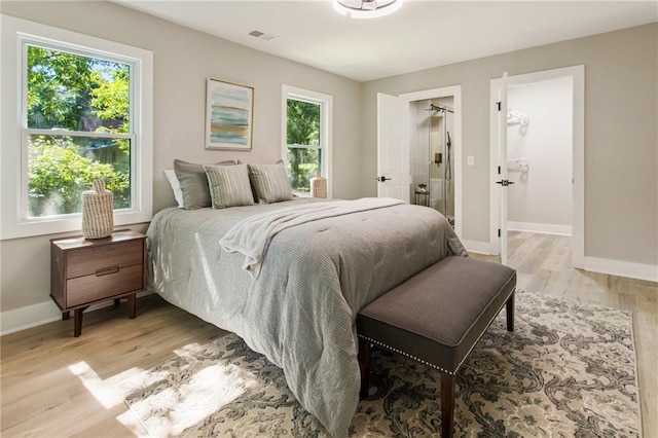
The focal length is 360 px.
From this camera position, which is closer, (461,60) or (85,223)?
(85,223)

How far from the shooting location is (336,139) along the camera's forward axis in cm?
517

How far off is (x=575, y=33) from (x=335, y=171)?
3093 millimetres

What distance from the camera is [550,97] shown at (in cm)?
598

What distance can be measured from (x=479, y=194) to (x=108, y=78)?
4.15m

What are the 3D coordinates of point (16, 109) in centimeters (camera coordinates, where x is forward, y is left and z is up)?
(242, 210, 74)

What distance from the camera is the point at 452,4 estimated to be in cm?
294

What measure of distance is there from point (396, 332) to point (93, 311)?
8.26ft

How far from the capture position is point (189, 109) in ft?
11.2

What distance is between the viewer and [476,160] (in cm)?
457

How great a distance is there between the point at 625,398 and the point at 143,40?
404cm

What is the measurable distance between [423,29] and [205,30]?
6.88ft

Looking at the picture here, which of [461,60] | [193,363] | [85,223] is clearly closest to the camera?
[193,363]

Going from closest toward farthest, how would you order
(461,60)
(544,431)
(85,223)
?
(544,431), (85,223), (461,60)

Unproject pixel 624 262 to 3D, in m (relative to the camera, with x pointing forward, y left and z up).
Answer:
(3.64, -3.00, -0.44)

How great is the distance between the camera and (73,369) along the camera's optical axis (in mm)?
2004

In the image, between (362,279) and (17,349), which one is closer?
(362,279)

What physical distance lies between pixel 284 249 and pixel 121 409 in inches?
41.2

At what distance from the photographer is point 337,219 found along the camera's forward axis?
2148 millimetres

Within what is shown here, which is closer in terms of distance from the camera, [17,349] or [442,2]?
[17,349]

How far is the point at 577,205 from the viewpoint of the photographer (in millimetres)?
3850

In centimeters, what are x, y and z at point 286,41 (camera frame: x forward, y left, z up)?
(376, 45, 186)

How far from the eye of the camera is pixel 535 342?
7.43 ft
